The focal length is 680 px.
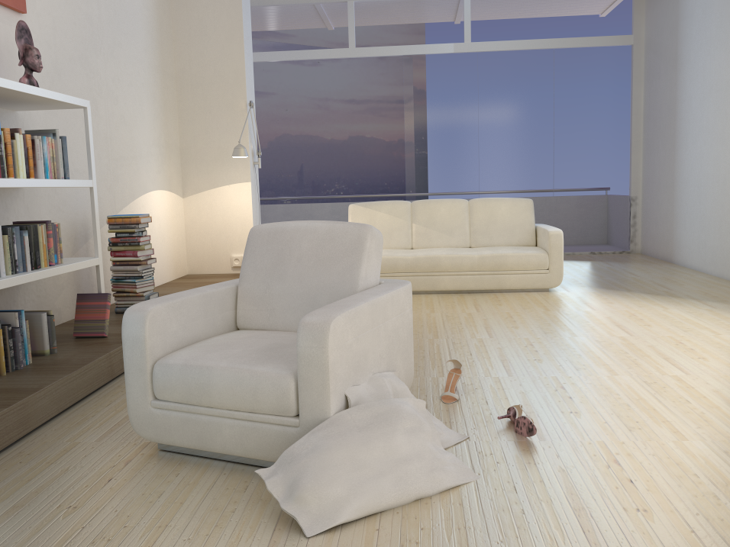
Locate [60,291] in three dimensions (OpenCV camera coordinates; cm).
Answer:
(-202, 12, 450)

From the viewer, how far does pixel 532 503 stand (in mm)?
2129

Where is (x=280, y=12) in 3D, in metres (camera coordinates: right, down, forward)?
(-1.20, -3.70, 9.57)

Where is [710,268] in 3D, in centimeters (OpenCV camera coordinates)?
(355, -6, 694)

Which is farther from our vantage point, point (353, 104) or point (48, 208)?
point (353, 104)

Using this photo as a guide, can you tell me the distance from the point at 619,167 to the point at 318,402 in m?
7.84

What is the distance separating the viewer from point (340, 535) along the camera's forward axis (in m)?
1.97

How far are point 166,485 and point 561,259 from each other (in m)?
4.59

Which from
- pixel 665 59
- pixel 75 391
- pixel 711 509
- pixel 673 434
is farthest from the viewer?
pixel 665 59

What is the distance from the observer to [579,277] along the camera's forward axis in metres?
7.06

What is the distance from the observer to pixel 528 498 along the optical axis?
216 centimetres

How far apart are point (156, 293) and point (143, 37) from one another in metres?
2.50

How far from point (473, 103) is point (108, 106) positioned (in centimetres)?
524

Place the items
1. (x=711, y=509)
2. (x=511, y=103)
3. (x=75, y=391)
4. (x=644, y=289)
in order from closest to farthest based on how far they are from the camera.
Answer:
(x=711, y=509) → (x=75, y=391) → (x=644, y=289) → (x=511, y=103)

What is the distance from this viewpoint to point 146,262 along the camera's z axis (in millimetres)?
4770

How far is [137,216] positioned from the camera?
4.71 meters

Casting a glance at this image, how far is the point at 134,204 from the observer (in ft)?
18.7

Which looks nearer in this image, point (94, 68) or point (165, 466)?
point (165, 466)

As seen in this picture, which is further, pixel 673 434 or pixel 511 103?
pixel 511 103

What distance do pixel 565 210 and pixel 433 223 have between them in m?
3.18

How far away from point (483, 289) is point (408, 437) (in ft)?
13.3

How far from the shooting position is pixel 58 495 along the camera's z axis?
229 cm

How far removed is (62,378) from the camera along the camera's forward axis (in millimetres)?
3155
